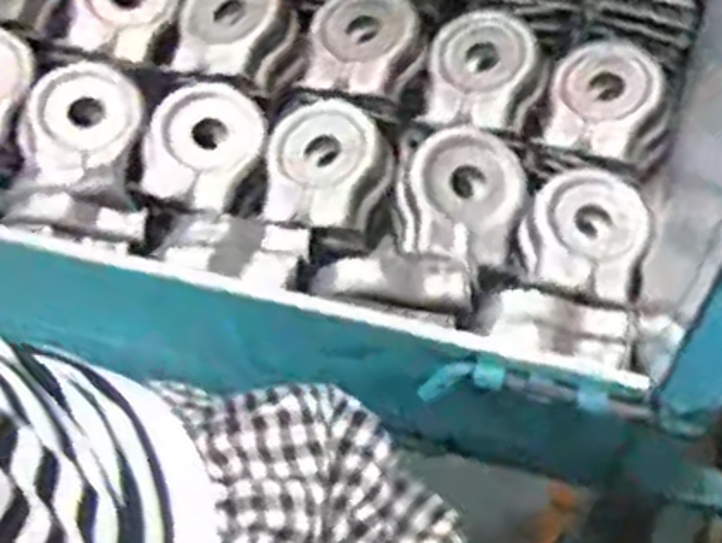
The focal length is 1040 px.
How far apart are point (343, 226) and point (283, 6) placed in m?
0.23

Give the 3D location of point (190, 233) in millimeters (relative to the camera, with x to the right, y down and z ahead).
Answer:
(-133, -30, 827)

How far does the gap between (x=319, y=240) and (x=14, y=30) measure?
14.22 inches

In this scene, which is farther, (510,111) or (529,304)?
(510,111)

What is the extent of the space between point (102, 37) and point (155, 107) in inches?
3.76

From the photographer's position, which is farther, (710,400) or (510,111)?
(510,111)

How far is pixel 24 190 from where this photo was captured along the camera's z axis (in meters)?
0.87

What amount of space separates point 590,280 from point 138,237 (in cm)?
35.7

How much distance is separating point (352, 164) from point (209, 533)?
58.3 centimetres

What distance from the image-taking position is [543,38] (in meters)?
0.94

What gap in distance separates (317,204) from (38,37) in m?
0.32

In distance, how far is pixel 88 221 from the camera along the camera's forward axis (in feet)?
2.71

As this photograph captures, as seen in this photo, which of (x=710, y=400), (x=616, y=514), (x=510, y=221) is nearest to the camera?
(x=710, y=400)

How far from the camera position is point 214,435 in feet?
1.08

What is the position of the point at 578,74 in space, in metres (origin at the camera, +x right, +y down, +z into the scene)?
(0.190, -0.172, 0.893)

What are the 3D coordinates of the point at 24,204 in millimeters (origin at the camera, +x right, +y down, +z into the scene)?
(-263, -53, 837)

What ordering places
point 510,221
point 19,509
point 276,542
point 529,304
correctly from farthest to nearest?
point 510,221 → point 529,304 → point 276,542 → point 19,509

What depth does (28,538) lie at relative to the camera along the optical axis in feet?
0.79

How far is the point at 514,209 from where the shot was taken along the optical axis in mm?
859

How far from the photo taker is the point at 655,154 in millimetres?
897

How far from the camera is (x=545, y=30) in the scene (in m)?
0.93

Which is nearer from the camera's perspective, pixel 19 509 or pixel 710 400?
pixel 19 509

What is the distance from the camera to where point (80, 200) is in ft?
2.74
